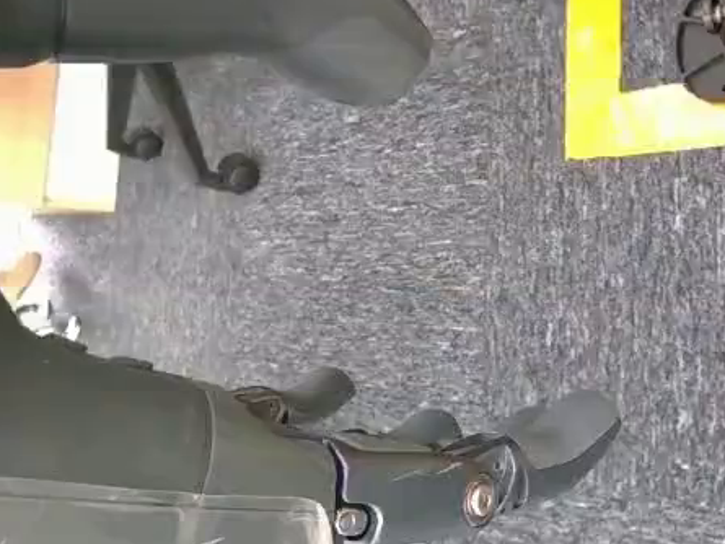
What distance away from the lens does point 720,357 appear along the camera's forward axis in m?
0.575

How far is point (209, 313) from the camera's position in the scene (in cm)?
122.2

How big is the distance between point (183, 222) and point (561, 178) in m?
0.797

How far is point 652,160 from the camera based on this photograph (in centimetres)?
62.7

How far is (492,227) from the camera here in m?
0.769

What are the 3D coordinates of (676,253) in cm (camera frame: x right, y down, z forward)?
(28.2, -1.7, 60.7)

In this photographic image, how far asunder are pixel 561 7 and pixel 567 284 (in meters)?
0.290

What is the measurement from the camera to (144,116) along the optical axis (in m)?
1.438

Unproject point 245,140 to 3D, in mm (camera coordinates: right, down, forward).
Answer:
(-187, -214, 1158)

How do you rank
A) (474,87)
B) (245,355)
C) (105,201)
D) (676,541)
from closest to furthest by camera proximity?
(676,541), (474,87), (245,355), (105,201)

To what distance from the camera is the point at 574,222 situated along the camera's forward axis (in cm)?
69.1

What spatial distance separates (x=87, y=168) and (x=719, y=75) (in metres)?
1.348

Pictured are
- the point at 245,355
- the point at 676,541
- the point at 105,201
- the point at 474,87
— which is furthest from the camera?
the point at 105,201

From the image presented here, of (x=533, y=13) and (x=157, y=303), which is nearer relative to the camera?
(x=533, y=13)

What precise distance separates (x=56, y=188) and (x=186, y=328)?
0.573 meters

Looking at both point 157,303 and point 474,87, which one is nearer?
point 474,87

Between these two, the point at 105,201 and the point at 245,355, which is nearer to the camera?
the point at 245,355

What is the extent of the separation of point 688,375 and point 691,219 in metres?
0.138

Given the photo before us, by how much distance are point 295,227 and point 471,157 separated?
0.340 metres

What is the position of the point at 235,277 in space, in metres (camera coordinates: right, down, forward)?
(-0.202, 0.008, 1.168)

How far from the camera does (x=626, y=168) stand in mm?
648

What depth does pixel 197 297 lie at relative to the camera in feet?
4.118

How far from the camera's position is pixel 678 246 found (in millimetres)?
607
